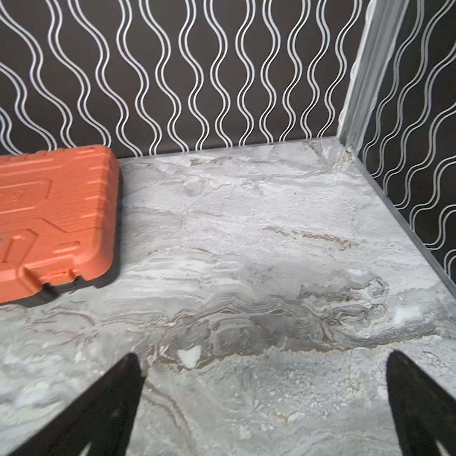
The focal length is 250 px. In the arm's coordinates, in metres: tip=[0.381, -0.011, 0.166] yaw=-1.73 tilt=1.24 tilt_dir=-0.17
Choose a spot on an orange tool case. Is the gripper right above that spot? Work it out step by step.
Orange tool case: at (15, 220)
Going straight down, the gripper lands at: (257, 434)
Error right in the picture ≈ -0.254 m
Error up in the picture ≈ 0.150 m
Picture right, in the arm's axes = (cos(yaw), sin(yaw)) = (cos(-1.73), sin(-1.73)) = (-0.159, -0.987)
Picture up, in the arm's axes = (-sin(yaw), cos(yaw)) = (0.987, -0.159)
Move = error right × picture right + error up × picture up = -0.254 × (-0.159, -0.987) + 0.150 × (0.987, -0.159) = (0.188, 0.227) m
New position = tip + move = (0.381, -0.011) + (0.188, 0.227) = (0.569, 0.216) m
Length of the move = √(0.188² + 0.227²) = 0.295 m
Lined up (within 0.02 m)? 0.295 ≥ 0.02, so no
